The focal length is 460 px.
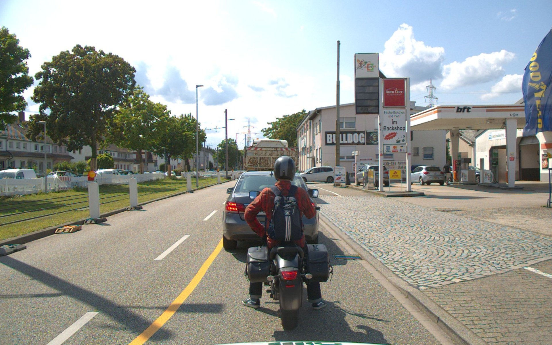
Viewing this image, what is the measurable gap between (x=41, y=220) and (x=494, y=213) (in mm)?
14420

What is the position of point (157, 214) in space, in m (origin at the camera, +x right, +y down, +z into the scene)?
(-4.31, 1.49, 16.25)

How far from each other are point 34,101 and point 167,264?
3850cm

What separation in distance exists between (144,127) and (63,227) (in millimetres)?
44842

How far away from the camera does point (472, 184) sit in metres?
33.4

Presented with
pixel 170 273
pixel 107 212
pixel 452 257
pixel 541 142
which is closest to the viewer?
pixel 170 273

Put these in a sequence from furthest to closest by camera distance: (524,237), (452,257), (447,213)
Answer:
(447,213) → (524,237) → (452,257)

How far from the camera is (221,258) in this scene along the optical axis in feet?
26.5

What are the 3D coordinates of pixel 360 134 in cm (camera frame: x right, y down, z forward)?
(862, -357, 4983)

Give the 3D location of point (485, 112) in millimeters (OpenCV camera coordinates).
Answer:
(12642, -3367, 28647)

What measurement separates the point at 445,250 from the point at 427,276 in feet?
6.53

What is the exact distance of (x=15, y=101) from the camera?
24.5m

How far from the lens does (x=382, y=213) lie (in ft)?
48.9

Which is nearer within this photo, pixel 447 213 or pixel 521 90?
pixel 447 213

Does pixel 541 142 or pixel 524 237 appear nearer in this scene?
pixel 524 237

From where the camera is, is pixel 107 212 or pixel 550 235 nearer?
pixel 550 235

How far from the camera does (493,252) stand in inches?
310

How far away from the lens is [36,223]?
1386 centimetres

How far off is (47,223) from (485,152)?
44538mm

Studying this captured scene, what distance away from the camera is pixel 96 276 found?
266 inches

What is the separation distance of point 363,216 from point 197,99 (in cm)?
2965

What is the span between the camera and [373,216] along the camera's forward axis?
14239 mm

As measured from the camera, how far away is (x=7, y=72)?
23.5 m
